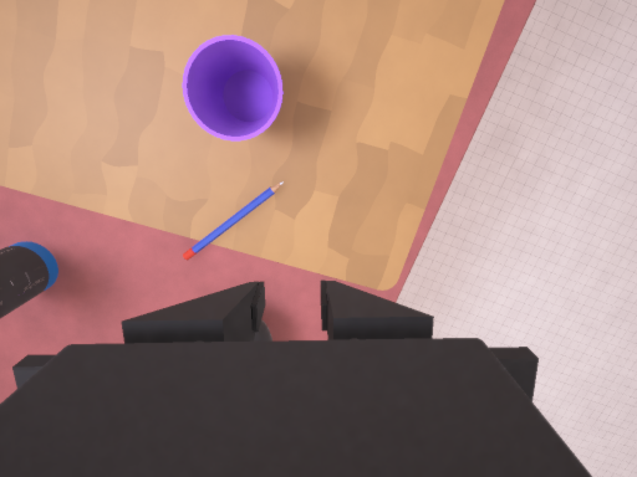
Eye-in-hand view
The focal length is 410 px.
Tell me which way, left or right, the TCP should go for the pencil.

Pretty sure it's left.

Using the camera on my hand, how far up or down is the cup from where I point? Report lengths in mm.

Jog 96 mm up.

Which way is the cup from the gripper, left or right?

Confirmed: left.

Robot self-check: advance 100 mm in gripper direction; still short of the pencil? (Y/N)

Y

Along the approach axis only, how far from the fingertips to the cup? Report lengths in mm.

That'd be 229 mm.

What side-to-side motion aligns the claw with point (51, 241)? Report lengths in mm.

About 243 mm to the left, I think.

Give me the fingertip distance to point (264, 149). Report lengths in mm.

240 mm, roughly.

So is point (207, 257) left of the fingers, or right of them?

Confirmed: left.

